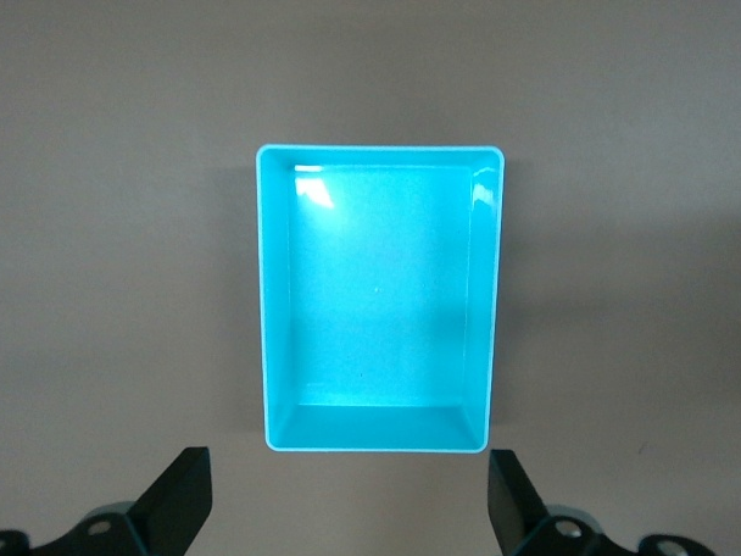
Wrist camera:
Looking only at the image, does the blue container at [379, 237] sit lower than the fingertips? No.
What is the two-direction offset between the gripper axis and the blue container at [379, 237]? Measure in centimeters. Move 1.0 cm right and 9.9 cm up.
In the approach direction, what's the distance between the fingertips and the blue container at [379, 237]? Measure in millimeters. 419 mm along the approach axis.
